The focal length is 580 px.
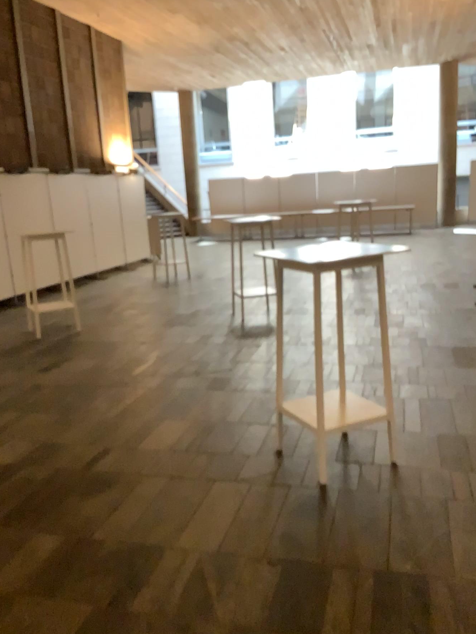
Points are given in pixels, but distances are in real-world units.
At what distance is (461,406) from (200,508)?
2123mm

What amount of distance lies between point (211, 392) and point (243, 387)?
25 cm

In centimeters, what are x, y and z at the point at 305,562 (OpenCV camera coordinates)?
(28, 101, 239)

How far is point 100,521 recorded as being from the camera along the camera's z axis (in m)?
2.79

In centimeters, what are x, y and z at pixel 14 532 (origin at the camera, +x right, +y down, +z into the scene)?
(-105, 102, 275)

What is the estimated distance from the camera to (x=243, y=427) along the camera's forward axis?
377 centimetres

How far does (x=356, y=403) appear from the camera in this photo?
11.3 ft

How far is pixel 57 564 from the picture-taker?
2.49 m

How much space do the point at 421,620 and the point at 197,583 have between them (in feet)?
2.77

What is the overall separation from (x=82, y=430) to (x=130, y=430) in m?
0.35

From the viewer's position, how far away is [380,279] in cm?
299

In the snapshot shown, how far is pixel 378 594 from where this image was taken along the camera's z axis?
85.4 inches

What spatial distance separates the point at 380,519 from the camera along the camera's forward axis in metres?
2.68

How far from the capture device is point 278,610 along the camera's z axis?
82.6 inches

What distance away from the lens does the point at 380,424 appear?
3.20 m

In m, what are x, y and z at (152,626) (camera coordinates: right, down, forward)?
(-0.30, 1.10, 2.07)

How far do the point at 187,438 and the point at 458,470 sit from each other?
161cm

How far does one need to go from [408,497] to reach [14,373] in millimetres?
3425
